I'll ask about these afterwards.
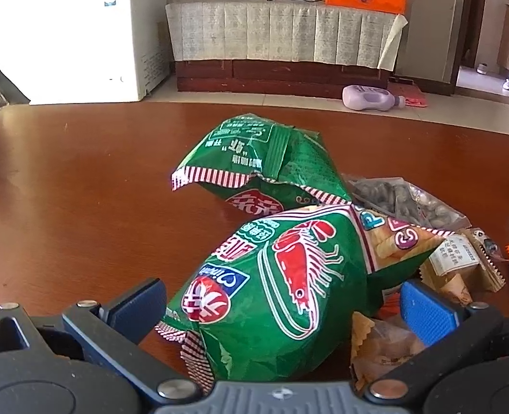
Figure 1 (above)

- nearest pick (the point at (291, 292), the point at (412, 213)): point at (291, 292)
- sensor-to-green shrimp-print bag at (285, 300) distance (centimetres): 14
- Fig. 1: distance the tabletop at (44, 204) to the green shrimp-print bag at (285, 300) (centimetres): 27
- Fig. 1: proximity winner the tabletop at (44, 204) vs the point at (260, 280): point at (260, 280)
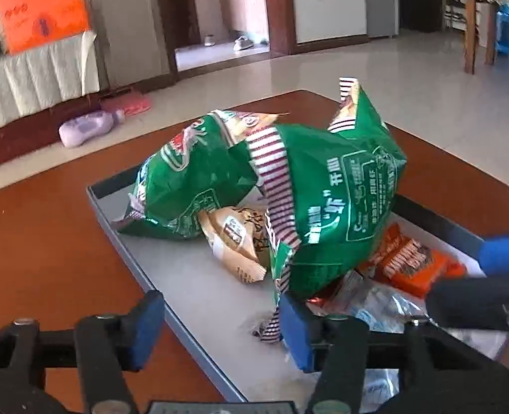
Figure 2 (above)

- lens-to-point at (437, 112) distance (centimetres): 167
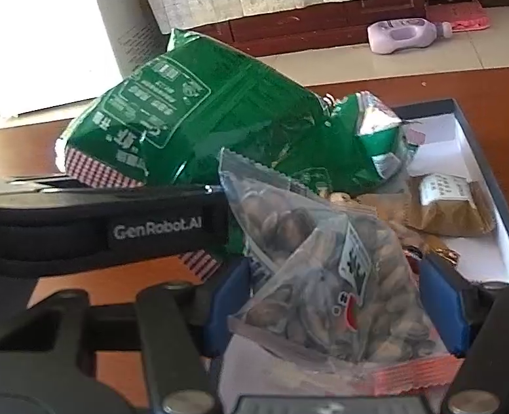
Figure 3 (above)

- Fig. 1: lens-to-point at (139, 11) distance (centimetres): 161
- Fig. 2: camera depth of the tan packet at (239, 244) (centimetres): 23
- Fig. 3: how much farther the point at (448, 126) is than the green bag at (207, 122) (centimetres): 17
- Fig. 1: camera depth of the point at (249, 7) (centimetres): 163
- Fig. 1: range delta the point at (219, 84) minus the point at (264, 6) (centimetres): 31
